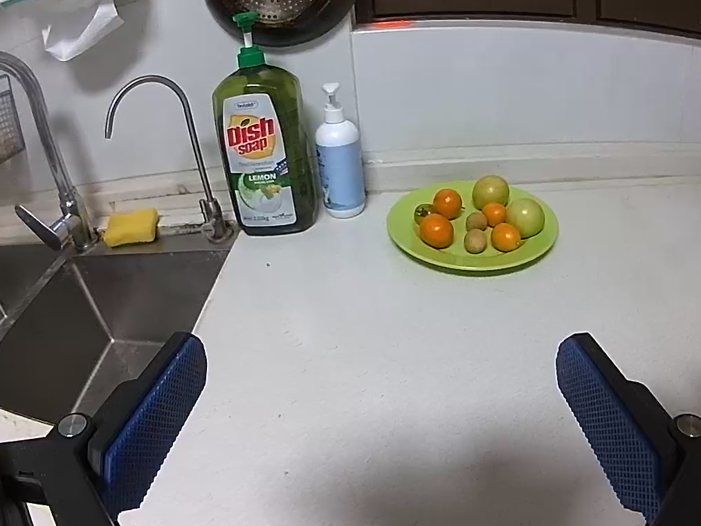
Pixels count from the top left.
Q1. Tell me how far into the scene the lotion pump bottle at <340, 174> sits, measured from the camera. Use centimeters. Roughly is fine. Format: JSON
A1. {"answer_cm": 57}

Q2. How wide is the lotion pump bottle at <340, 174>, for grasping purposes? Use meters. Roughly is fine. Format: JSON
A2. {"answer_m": 0.06}

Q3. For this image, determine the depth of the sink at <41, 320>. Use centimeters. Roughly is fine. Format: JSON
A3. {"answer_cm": 50}

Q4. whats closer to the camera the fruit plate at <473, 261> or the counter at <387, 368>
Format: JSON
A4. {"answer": "counter"}

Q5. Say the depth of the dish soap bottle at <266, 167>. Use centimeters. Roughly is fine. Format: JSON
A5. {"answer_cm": 52}

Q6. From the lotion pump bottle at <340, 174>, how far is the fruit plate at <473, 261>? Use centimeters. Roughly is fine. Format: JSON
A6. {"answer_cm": 22}

